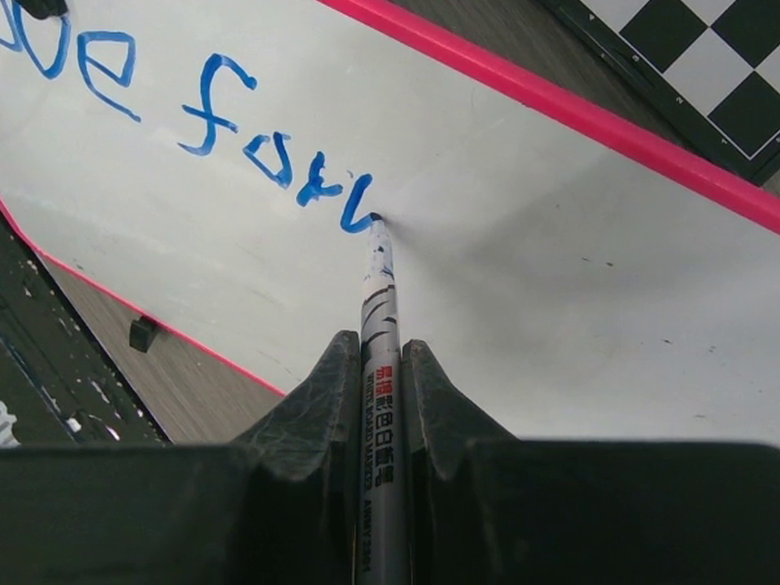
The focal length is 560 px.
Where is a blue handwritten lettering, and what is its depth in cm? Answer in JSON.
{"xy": [282, 176], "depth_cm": 19.9}
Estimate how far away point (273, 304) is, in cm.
28.3
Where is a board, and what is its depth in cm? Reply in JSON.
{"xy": [190, 126], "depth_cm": 20.1}
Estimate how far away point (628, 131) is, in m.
0.13
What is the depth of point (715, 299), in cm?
15.1
